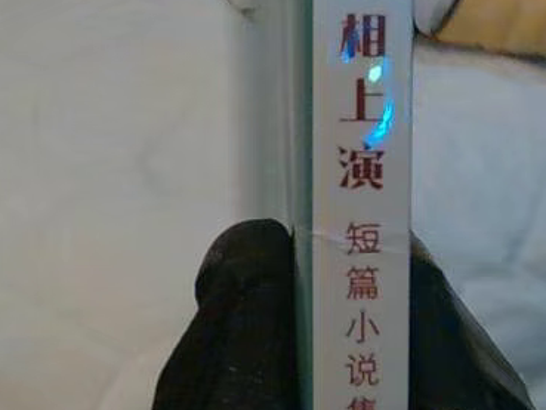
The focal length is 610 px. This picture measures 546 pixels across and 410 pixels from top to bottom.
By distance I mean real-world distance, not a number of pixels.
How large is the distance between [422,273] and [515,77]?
384 millimetres

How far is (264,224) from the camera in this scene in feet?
0.295

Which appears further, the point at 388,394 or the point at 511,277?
the point at 511,277

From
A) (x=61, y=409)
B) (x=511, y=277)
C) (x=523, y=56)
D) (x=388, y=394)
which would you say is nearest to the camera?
(x=388, y=394)

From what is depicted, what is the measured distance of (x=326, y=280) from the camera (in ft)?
0.201

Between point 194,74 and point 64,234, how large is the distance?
164mm

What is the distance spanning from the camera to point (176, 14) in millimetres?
516

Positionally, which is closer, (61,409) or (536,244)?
(61,409)

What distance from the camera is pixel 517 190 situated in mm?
367

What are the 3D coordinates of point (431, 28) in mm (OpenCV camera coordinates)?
(113, -125, 430)

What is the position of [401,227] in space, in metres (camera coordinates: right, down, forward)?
(0.013, 0.002, 0.062)

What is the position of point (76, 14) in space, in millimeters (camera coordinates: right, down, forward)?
(-176, -170, 534)

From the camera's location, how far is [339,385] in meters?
0.060

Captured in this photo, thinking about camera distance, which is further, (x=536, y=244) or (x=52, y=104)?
(x=52, y=104)

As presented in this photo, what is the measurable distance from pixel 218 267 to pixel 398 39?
37 mm

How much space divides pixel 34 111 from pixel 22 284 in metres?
0.157

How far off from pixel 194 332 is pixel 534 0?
410mm

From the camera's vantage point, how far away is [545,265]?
0.351 metres

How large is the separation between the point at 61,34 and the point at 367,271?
0.513 metres

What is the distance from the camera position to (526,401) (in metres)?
0.063

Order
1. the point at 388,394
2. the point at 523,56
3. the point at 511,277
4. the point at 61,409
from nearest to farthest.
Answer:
the point at 388,394 < the point at 61,409 < the point at 511,277 < the point at 523,56

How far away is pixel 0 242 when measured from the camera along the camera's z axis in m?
0.356

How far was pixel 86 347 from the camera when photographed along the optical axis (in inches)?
12.39
